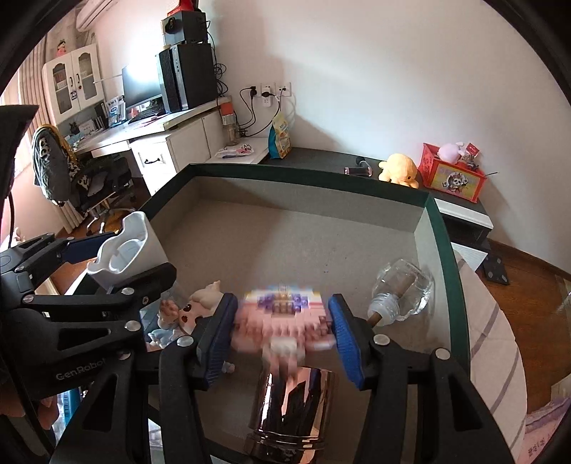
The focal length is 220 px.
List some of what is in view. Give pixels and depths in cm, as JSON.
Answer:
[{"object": "pink block toy", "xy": [285, 317], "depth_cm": 10.4}, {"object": "shiny metal cup", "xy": [289, 407], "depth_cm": 7.8}]

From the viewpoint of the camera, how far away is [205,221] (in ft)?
0.78

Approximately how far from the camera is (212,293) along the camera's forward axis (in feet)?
0.45

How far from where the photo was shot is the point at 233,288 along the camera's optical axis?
176 mm

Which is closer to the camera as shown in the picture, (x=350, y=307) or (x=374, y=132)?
(x=350, y=307)

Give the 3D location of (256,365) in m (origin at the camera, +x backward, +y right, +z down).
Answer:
(-0.132, -0.017, 0.081)

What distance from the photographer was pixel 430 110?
730 mm

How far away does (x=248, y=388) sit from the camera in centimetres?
12.0

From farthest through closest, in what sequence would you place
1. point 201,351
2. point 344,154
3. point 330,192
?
point 344,154, point 330,192, point 201,351

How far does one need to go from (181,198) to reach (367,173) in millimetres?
822

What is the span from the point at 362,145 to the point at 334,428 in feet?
3.85

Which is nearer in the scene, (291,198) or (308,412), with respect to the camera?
(308,412)

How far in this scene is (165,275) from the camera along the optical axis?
122 millimetres

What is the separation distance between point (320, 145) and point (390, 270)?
109.3cm

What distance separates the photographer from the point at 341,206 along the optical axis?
0.22 m

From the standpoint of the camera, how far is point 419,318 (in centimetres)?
13.8

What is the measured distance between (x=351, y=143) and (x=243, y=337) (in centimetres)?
115.8

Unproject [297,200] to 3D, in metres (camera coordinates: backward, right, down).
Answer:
(-0.229, 0.018, -0.047)
